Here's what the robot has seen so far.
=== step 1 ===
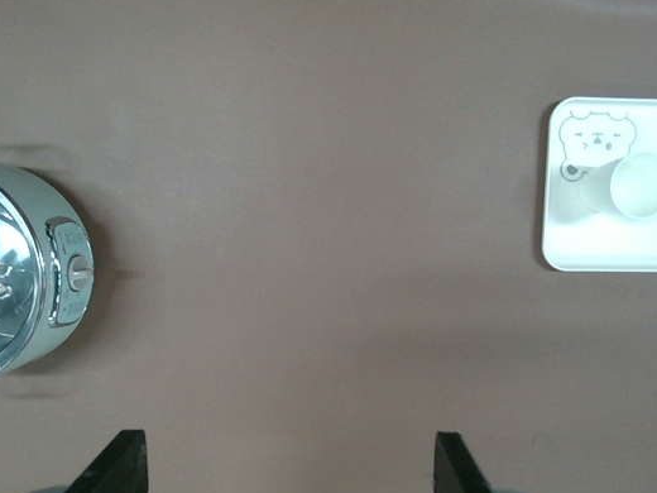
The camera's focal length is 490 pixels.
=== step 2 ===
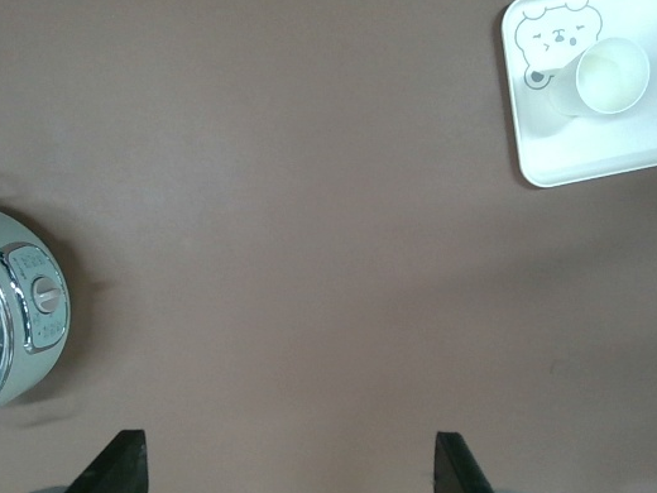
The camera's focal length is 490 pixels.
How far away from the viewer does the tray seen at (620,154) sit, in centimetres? 60.6 centimeters
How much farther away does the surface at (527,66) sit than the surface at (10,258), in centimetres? 9.0 centimeters
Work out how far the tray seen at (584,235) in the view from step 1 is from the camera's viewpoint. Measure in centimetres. 64.9 centimeters
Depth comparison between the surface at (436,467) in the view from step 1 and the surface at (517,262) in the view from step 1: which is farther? the surface at (517,262) in the view from step 1
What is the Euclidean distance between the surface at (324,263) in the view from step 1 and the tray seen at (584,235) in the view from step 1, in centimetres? 34.5 centimeters
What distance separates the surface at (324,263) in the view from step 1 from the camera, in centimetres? 63.6 centimeters
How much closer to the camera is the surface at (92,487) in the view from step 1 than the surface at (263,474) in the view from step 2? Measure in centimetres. 53.1 centimeters
